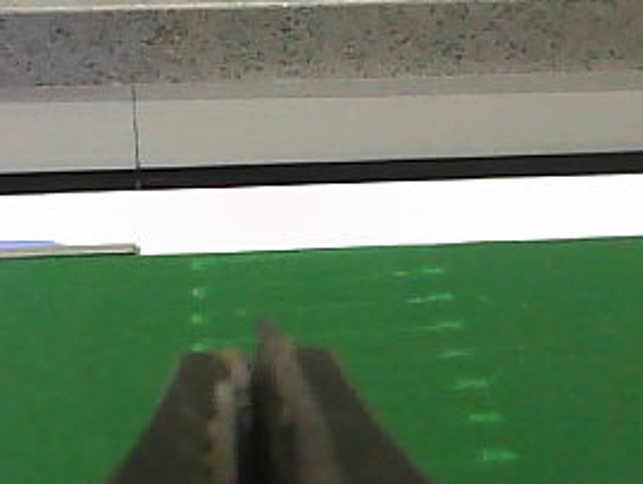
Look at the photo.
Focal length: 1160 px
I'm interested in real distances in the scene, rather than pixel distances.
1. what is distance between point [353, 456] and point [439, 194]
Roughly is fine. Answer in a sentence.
Point [353, 456] and point [439, 194] sit about 477 millimeters from each other.
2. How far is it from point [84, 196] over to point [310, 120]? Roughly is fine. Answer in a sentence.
Going straight from point [84, 196] to point [310, 120] covers 117 millimeters.
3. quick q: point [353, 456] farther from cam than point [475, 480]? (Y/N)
N
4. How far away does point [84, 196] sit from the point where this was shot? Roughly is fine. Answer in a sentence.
Point [84, 196] is at a depth of 564 millimeters.
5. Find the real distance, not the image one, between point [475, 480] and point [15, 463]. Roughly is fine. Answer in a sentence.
A string stretched from point [475, 480] to point [15, 463] would measure 113 millimeters.
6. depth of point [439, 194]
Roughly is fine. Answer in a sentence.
The range from the camera to point [439, 194] is 563 millimeters.
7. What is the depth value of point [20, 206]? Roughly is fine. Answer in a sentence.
The distance between the lens and point [20, 206] is 554 millimeters.
